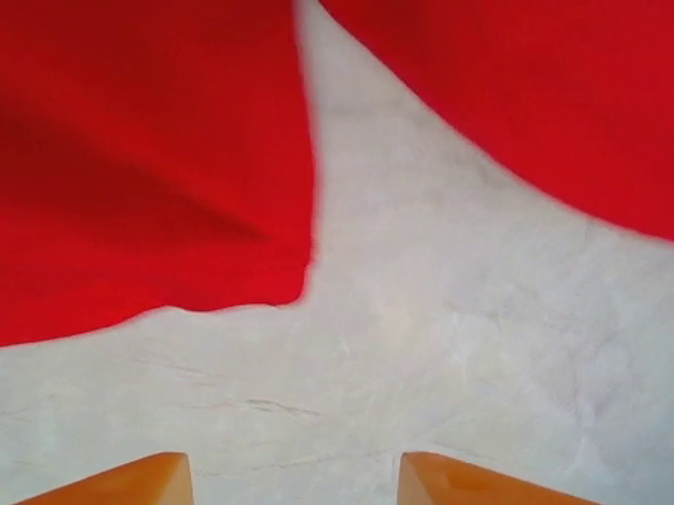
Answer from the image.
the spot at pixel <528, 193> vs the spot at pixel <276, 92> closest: The spot at pixel <276, 92>.
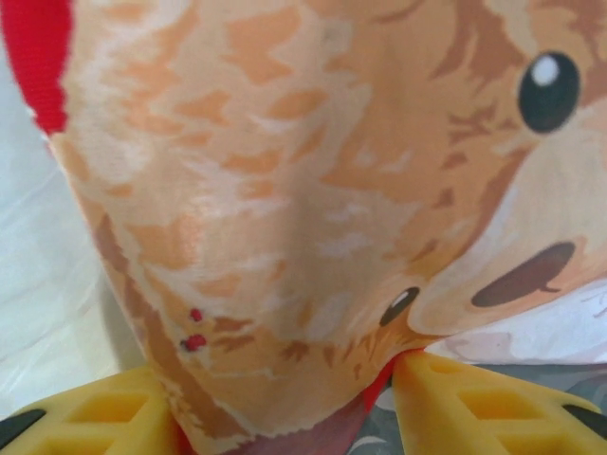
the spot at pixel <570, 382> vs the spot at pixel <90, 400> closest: The spot at pixel <90, 400>.
